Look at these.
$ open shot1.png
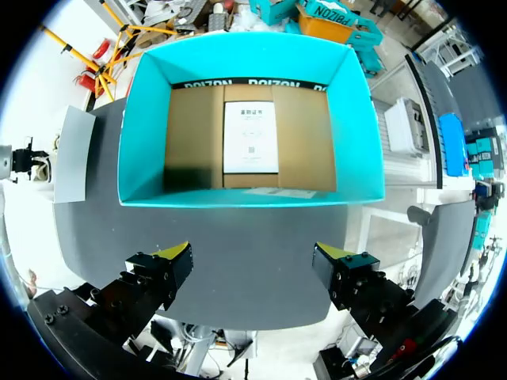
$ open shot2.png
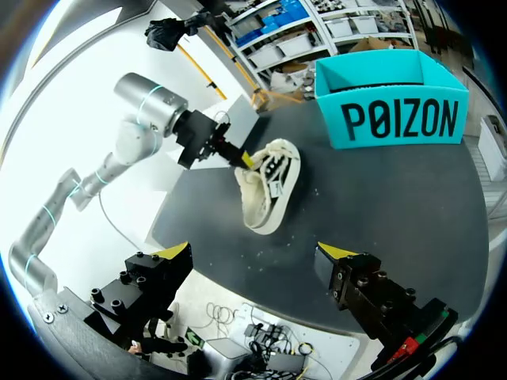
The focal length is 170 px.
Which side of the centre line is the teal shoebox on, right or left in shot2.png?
Right
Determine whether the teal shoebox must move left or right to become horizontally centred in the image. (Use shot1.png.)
Right
